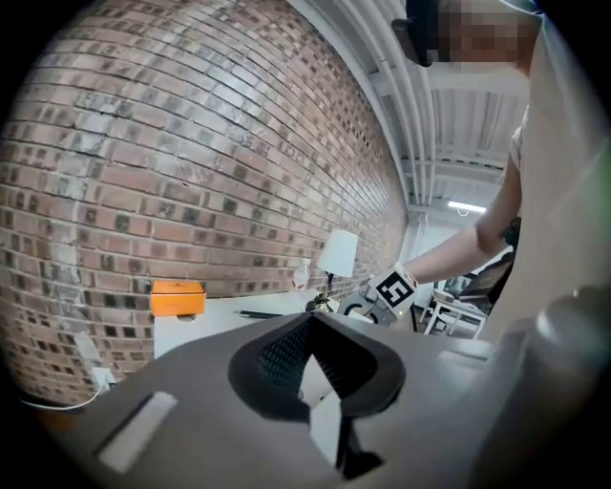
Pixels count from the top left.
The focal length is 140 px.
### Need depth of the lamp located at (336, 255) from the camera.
~22.0 in.

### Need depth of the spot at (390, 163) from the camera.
~68.1 in.

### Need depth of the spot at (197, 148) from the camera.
~12.9 in.

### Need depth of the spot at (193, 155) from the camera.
~12.8 in.

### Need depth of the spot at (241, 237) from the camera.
~20.0 in.

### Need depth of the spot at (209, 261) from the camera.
~17.2 in.

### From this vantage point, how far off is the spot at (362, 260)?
~59.8 in.

